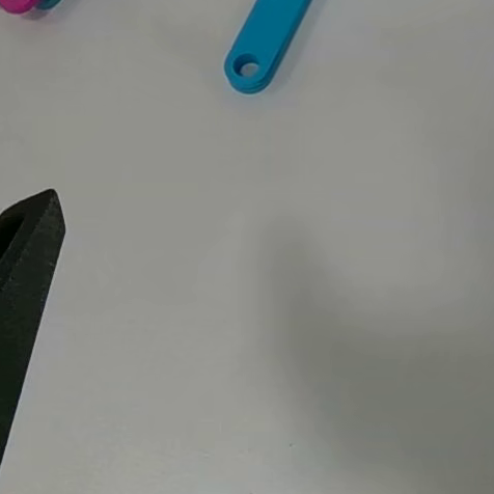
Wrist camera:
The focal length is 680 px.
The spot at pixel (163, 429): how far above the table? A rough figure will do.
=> 0 centimetres.
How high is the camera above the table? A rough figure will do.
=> 23 centimetres.
